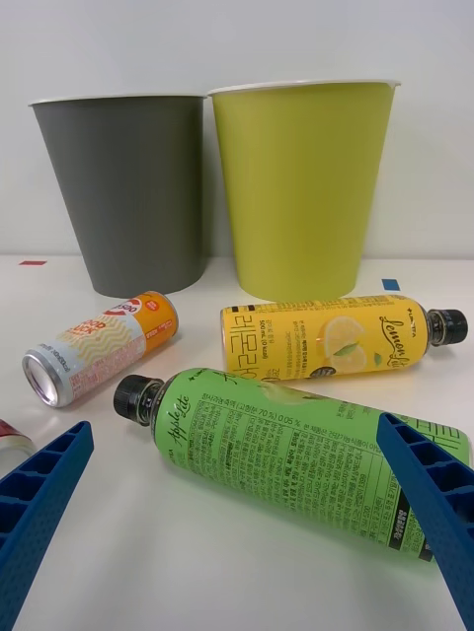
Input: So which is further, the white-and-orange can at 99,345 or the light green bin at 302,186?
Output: light green bin
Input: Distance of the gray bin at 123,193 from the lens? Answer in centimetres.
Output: 43.2
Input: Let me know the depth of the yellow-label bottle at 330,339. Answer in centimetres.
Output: 29.8
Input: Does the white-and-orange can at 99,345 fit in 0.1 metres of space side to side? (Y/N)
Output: Y
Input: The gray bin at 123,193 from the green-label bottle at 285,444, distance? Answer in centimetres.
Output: 34.7
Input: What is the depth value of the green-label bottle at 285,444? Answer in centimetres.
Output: 19.3
